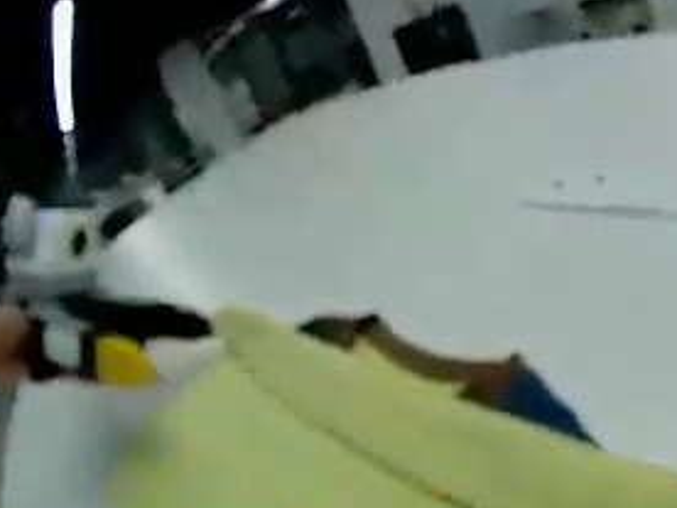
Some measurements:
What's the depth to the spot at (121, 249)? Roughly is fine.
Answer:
Roughly 1363 mm.
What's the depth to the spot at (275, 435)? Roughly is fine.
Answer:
Roughly 285 mm.
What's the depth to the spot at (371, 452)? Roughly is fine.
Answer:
Roughly 228 mm.
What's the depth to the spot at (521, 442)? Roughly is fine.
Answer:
Roughly 164 mm.
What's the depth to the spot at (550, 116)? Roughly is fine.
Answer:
Roughly 550 mm.
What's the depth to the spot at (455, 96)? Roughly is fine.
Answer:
Roughly 879 mm.
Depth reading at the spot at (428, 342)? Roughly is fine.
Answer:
Roughly 293 mm.
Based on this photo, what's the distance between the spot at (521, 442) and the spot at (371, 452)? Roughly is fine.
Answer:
Roughly 84 mm.
